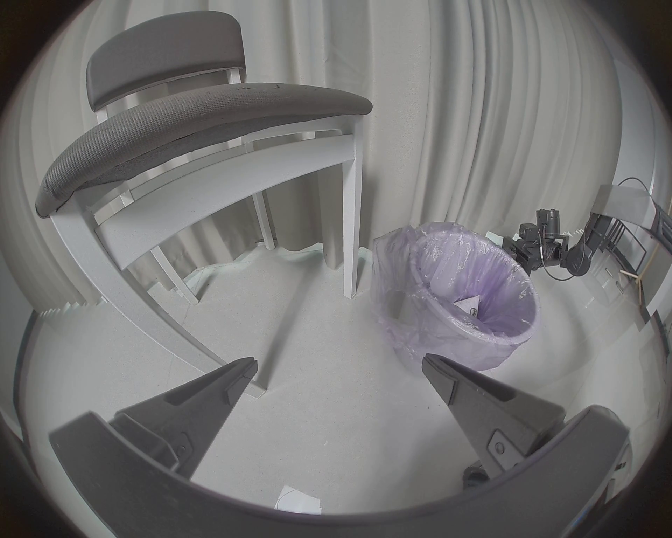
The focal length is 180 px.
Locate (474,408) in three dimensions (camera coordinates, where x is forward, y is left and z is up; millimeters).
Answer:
(47, -54, -54)

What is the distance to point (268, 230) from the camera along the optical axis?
24.73 inches

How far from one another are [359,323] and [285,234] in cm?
36.9

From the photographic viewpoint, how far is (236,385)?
70mm

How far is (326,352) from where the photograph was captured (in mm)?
395

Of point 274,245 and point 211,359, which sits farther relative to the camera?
point 274,245

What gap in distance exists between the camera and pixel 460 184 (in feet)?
1.385

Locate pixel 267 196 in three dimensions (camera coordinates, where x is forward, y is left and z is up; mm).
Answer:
(523, 209, 228)

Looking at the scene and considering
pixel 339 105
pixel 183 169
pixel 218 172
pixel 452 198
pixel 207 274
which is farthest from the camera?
pixel 207 274

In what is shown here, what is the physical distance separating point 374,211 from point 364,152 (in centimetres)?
17.0

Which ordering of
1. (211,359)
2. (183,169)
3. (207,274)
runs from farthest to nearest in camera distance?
(207,274) → (183,169) → (211,359)

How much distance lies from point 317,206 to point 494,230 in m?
0.825

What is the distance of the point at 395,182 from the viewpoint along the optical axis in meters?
0.440

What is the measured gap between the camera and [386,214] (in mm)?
511

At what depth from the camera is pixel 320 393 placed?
33.0 cm

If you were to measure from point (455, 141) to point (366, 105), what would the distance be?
0.322 m

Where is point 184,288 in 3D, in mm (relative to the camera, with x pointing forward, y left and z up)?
(445, 449, -58)

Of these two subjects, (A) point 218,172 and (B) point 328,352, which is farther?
(B) point 328,352

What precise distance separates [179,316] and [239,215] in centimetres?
39.5

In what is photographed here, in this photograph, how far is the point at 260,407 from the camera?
30.6 cm

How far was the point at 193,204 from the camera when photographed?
0.116 m

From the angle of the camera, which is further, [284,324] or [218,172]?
[284,324]

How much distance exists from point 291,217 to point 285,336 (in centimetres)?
34.9
